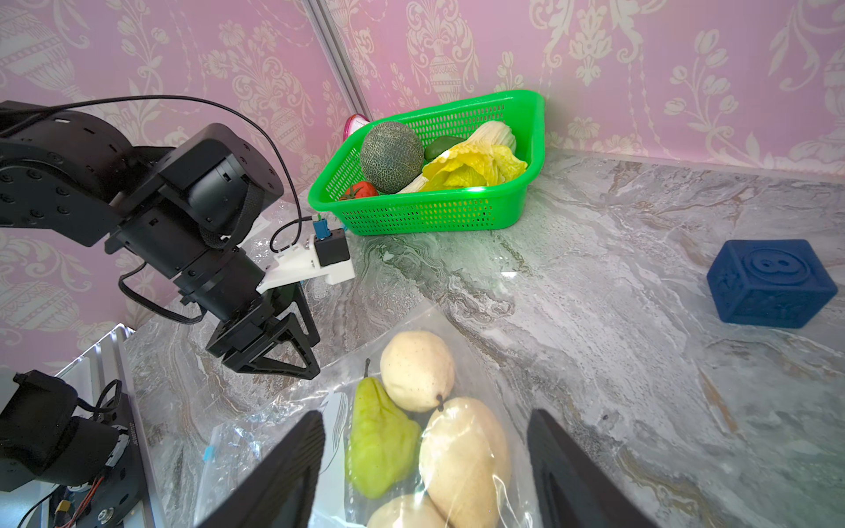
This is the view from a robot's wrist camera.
Relative to the end effector, the blue cube at (770, 281) falls on the right.
Projected onto the approach axis, the distance from the fingertips to the green basket at (476, 207) comes to 33.4 cm.
In the camera picture, the vertical way to aim at the pear at (385, 435) is down.
With respect to the gripper tips, the lateral displacement of the green basket at (476, 207) is 7.1 cm right.
Along the gripper's pointing direction, the pear at (385, 435) lies ahead of the fingertips by 9.9 cm.
